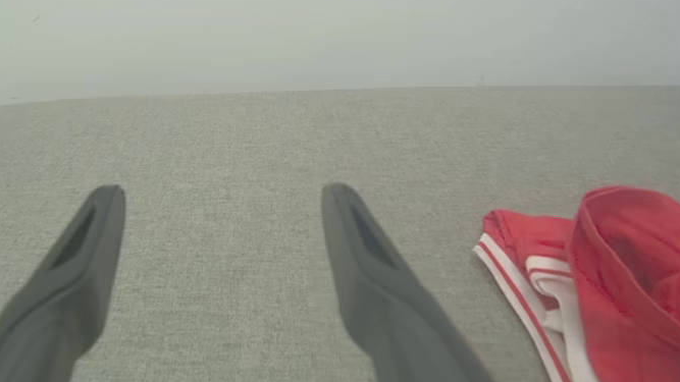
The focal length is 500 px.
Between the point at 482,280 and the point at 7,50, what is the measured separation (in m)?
0.66

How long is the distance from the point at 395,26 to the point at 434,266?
439 millimetres

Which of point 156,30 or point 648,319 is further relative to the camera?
point 156,30

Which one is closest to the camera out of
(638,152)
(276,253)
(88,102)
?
(276,253)

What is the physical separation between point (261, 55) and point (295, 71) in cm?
5.0

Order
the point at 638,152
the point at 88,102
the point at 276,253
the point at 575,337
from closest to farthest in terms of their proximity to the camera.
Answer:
1. the point at 575,337
2. the point at 276,253
3. the point at 638,152
4. the point at 88,102

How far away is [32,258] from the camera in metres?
0.27

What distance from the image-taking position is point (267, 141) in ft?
1.29

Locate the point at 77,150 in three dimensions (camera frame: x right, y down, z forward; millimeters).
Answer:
(-212, -33, 374)

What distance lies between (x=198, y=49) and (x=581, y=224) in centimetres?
52.5

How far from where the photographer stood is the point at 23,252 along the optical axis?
270mm

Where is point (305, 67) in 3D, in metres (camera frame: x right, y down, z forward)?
(-0.045, -0.165, 0.658)

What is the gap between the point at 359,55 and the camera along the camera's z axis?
65.8 centimetres

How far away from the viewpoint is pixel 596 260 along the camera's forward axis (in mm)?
231

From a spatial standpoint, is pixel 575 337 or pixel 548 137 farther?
pixel 548 137

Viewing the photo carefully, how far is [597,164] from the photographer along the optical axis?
38.0 centimetres

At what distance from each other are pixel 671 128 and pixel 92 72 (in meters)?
0.64

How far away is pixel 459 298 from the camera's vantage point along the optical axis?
26.8 cm

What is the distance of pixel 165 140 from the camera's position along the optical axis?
0.39 metres

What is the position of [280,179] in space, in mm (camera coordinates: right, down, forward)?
(-41, -8, 346)

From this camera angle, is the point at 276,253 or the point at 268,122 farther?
the point at 268,122

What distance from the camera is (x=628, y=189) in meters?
0.24
